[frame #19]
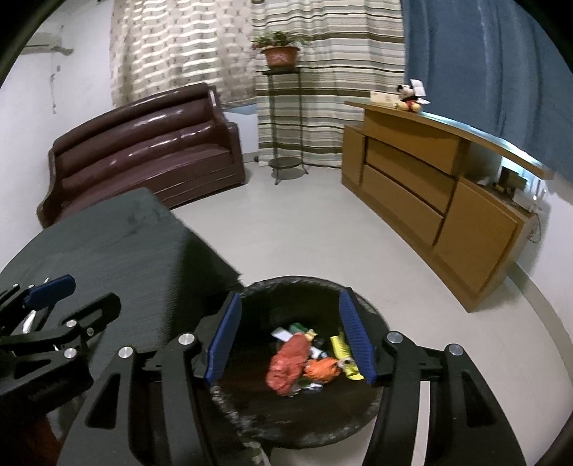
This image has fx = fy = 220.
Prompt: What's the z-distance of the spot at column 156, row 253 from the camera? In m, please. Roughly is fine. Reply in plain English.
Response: The depth is 0.22 metres.

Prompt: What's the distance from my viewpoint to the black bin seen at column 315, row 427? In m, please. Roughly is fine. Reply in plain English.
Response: Depth: 0.17 metres.

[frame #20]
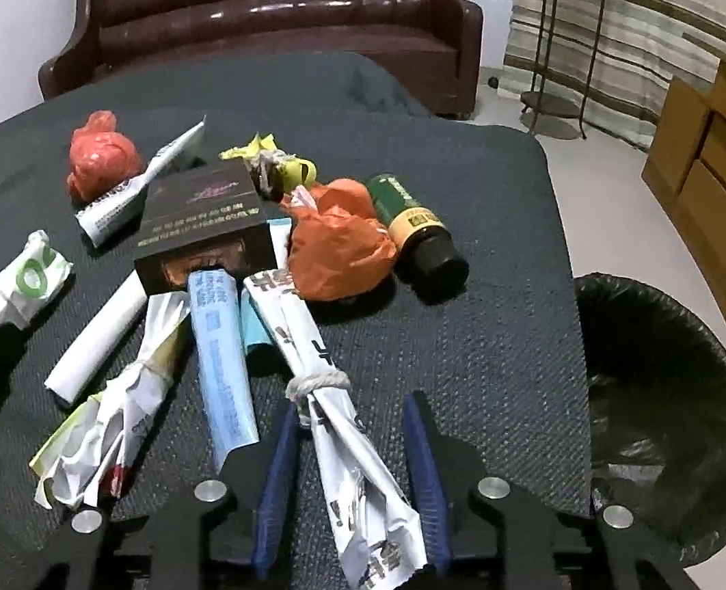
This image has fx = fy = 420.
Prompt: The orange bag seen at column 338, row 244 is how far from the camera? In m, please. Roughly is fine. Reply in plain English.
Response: Close to 0.14 metres.

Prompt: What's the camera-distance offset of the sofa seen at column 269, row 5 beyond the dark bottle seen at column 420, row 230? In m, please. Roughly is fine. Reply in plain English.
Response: The gap is 1.41 metres.

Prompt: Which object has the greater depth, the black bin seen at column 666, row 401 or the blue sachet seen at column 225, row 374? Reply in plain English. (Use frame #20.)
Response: I'd go with the black bin.

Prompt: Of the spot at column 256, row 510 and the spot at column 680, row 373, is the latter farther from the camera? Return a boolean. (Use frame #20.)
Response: True

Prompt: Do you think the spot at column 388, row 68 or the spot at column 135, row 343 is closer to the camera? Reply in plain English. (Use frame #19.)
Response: The spot at column 135, row 343, by the look of it.

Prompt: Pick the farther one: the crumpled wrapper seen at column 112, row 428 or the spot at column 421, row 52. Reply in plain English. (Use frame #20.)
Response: The spot at column 421, row 52, by depth.

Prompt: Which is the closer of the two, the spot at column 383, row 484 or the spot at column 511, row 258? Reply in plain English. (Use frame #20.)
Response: The spot at column 383, row 484 is the nearer one.

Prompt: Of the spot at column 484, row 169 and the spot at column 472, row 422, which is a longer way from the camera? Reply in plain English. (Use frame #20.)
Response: Looks like the spot at column 484, row 169.

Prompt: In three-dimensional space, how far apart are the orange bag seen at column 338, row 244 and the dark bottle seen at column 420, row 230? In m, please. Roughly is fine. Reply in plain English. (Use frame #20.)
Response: I get 0.04 metres.

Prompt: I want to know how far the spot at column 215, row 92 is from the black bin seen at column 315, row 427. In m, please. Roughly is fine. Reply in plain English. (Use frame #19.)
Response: approx 2.29 metres

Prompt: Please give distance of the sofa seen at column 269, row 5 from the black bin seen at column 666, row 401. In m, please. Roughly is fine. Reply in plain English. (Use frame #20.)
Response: It comes to 2.04 metres.

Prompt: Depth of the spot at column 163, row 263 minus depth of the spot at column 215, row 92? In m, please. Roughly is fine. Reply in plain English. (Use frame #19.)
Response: About -1.43 metres.

